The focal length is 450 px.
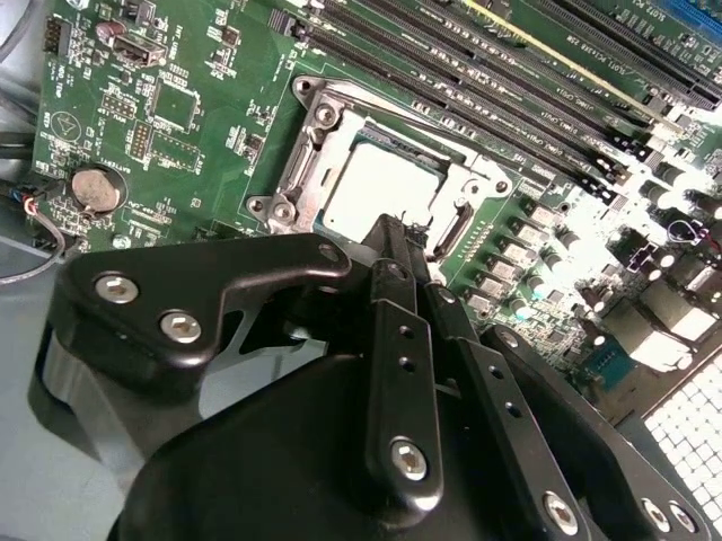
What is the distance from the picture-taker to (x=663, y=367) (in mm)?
209

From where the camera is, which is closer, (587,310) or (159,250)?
(159,250)

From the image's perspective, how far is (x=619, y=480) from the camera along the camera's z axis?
0.276 feet

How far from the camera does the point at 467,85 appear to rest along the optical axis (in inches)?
6.85

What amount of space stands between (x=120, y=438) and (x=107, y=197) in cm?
15.9

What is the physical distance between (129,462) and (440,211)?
157 millimetres

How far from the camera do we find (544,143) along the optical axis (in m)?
0.186

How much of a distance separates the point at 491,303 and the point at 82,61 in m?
0.209

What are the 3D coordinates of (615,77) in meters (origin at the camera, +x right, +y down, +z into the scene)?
(0.099, -0.074, 0.172)

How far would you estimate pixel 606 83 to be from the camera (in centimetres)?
14.6

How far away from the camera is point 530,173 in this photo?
193 millimetres

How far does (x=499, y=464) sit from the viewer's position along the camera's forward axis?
73mm

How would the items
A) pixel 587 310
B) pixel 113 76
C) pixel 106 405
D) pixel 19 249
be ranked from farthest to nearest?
pixel 587 310 → pixel 19 249 → pixel 113 76 → pixel 106 405

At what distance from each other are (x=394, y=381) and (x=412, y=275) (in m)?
0.051

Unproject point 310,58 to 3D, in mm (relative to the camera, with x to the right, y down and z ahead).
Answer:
(-19, -82, 172)

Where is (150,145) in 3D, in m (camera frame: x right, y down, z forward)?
(-0.089, -0.052, 0.189)

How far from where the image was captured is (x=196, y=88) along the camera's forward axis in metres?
0.178

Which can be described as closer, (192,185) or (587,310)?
(192,185)

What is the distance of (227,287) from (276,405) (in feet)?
0.083

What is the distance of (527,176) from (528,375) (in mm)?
114

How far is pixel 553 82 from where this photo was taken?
17.3 centimetres

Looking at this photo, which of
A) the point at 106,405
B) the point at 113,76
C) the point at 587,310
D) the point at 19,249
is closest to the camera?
the point at 106,405

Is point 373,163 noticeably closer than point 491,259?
Yes
